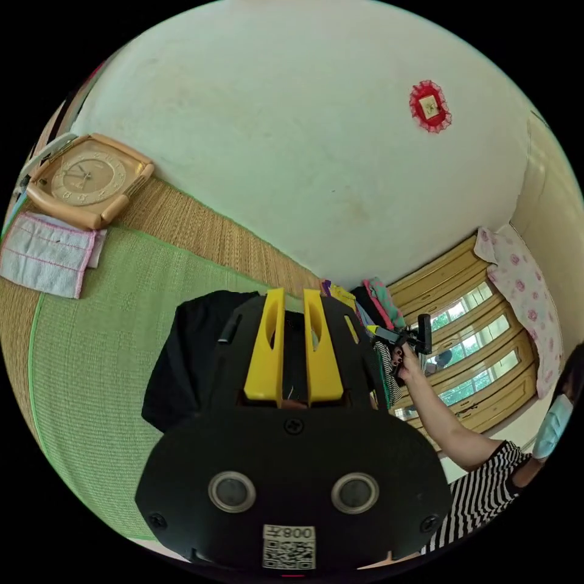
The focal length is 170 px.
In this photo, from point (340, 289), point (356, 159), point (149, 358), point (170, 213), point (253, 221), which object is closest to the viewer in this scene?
point (149, 358)

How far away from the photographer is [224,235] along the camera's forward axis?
599mm

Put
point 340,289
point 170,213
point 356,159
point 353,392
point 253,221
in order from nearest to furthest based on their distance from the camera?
1. point 353,392
2. point 170,213
3. point 356,159
4. point 253,221
5. point 340,289

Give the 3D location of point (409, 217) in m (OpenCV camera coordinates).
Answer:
(0.732, -0.509, 0.872)

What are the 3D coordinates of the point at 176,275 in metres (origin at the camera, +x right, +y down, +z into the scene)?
(-0.304, -0.057, 0.378)

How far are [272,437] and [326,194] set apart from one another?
2.669ft

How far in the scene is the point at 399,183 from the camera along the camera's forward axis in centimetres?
64.9

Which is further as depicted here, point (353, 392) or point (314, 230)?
point (314, 230)

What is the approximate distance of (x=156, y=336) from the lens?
281mm

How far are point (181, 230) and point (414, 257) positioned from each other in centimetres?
171.2

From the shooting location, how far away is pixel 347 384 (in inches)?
2.54

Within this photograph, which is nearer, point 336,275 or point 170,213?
point 170,213

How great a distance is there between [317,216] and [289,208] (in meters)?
0.150

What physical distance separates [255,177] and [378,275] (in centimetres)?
131.6

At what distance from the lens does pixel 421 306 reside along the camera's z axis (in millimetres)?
1414

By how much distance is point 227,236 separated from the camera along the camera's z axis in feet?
1.995

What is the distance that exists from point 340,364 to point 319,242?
36.87 inches

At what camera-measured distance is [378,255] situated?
1169 millimetres

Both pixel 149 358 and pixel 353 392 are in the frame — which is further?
pixel 149 358

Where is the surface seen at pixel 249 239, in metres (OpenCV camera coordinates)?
(-0.197, -0.256, 0.720)

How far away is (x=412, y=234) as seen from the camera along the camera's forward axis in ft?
3.368

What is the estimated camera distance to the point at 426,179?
62.5cm

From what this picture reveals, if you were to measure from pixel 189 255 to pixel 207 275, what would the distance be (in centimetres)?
8.1
